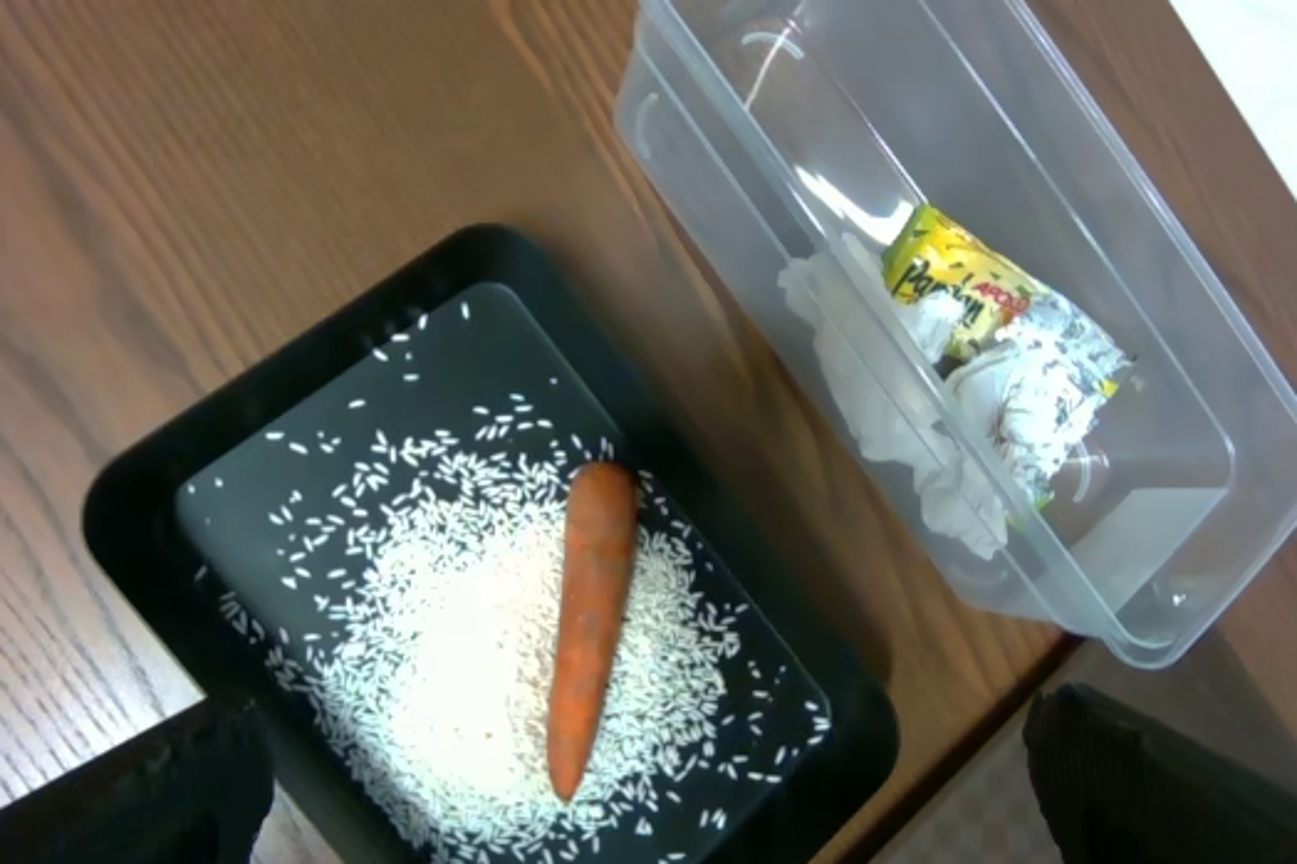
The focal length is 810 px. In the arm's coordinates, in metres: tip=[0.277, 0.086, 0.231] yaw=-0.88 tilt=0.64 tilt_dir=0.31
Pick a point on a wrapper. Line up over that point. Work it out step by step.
Wrapper: pixel (961, 276)
Going straight down, the gripper lands at: (483, 605)
Error right in the picture ≈ 0.200 m
Error up in the picture ≈ 0.143 m
Picture right, in the arm's axes = (cos(yaw), sin(yaw)) = (cos(-0.88), sin(-0.88)) = (0.637, -0.771)
Picture up, in the arm's axes = (-sin(yaw), cos(yaw)) = (0.771, 0.637)
Move = error right · picture right + error up · picture up = 0.200 · (0.637, -0.771) + 0.143 · (0.771, 0.637) = (0.238, -0.063) m
New position = tip + move = (0.277, 0.086) + (0.238, -0.063) = (0.515, 0.023) m
Length of the move = √(0.238² + (-0.063)²) = 0.246 m
Already lined up (within 0.02 m)? 0.246 ≥ 0.02, so no
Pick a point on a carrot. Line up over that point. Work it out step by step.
Carrot: pixel (592, 622)
Going straight down, the gripper lands at: (483, 605)
Error right in the picture ≈ 0.040 m
Error up in the picture ≈ -0.006 m
Picture right, in the arm's axes = (cos(yaw), sin(yaw)) = (cos(-0.88), sin(-0.88)) = (0.637, -0.771)
Picture up, in the arm's axes = (-sin(yaw), cos(yaw)) = (0.771, 0.637)
Move = error right · picture right + error up · picture up = 0.040 · (0.637, -0.771) + (-0.006) · (0.771, 0.637) = (0.021, -0.035) m
New position = tip + move = (0.277, 0.086) + (0.021, -0.035) = (0.298, 0.051) m
Length of the move = √(0.021² + (-0.035)²) = 0.041 m
Already lined up (within 0.02 m)? 0.041 ≥ 0.02, so no
